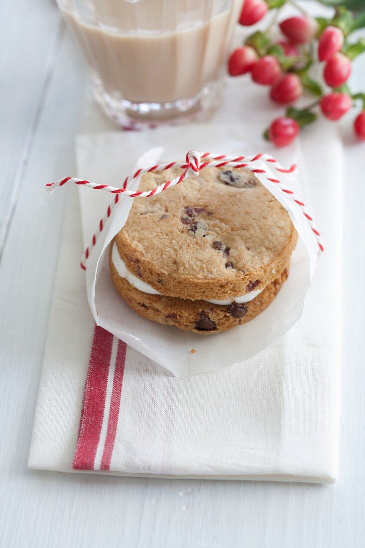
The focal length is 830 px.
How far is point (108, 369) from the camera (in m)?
0.355
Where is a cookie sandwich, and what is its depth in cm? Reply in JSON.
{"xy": [202, 251], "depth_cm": 34.6}
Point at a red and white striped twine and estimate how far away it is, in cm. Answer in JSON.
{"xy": [188, 172], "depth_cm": 35.2}
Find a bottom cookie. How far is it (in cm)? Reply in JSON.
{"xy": [195, 310], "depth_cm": 35.0}
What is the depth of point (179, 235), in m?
0.352
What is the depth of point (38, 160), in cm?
44.1
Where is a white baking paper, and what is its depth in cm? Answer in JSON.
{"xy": [99, 273], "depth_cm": 37.8}
